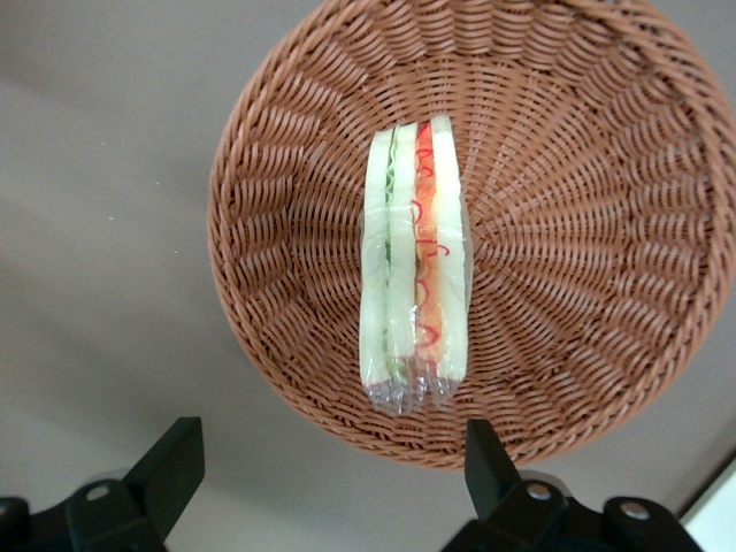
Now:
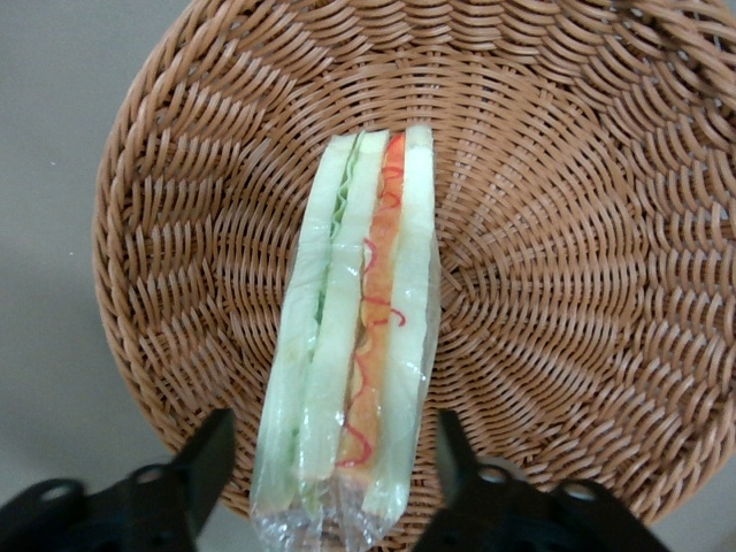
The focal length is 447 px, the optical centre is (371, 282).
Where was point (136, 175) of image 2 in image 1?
[236, 179]
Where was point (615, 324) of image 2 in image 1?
[610, 251]
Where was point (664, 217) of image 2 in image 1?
[636, 161]
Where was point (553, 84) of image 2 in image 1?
[537, 71]
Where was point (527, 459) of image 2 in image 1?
[554, 370]
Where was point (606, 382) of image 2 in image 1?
[610, 299]
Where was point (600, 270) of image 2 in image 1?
[592, 209]
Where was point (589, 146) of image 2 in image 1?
[570, 115]
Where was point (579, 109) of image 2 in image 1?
[560, 89]
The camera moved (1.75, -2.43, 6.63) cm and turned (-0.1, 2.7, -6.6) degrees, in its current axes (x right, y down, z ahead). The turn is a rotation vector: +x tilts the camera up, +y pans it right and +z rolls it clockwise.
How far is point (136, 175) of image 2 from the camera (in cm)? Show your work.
Same point in image 1: (236, 179)
Lens distortion: small
Corrected for the turn = (236, 179) rotated by (0.1, -2.7, 6.6) degrees = (226, 160)
Disparity in x = 226 − 136 = 90 px
Pixels from centre = 226 − 371 = -145 px
Depth = (focal length × move right − pixels from centre × move ahead) / disparity = (447 × 1.75 − (-145) × 6.63) / 90 = (782.25 − (-961.35)) / 90 = 1743.6 / 90 = 19.4 cm
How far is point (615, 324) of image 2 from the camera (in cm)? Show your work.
Same point in image 1: (610, 251)
Lens distortion: small
Corrected for the turn = (610, 251) rotated by (0.1, -2.7, 6.6) degrees = (586, 277)
Disparity in y = 277 − 324 = -47 px
Pixels from centre = 277 − 282 = -5 px
Depth = (focal length × move down − pixels from centre × move ahead) / disparity = (447 × (-2.43) − (-5) × 6.63) / (-47) = (-1086.21 − (-33.15)) / (-47) = -1053.06 / (-47) = 22.4 cm
